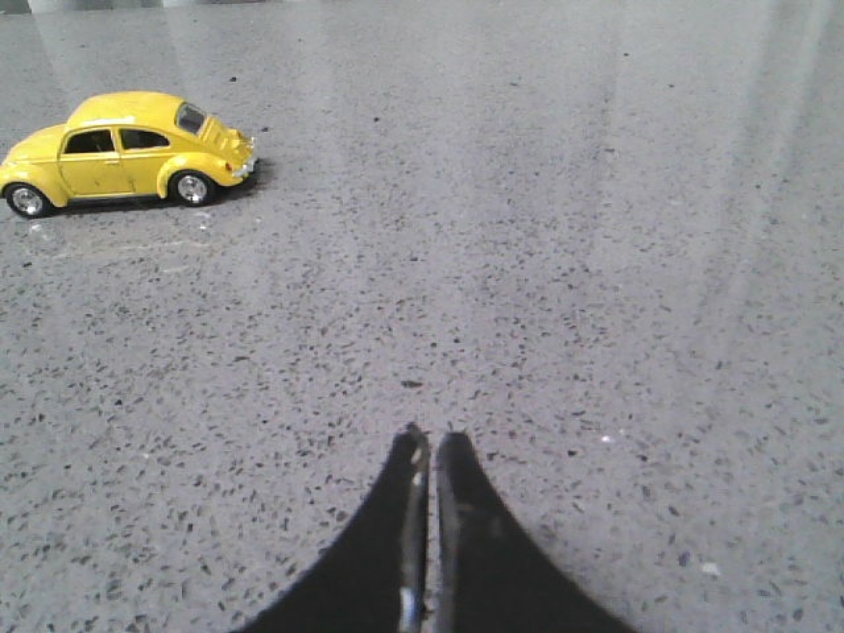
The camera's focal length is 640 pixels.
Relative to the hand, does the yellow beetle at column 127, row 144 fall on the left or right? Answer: Left
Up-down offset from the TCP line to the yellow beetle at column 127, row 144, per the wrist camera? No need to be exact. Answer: 0.04 meters up
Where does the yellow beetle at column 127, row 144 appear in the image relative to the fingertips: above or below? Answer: Above
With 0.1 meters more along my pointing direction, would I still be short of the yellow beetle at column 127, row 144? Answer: Yes
